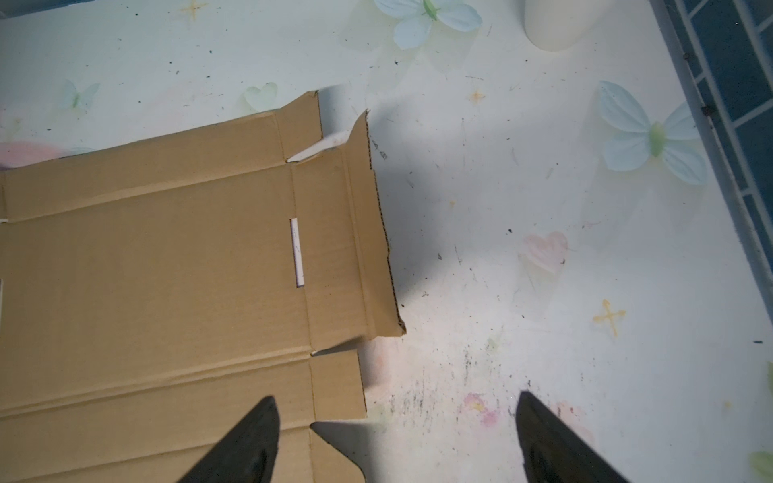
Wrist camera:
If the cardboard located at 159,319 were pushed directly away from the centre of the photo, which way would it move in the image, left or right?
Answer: Left.
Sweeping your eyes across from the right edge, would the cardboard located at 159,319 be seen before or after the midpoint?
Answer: After.
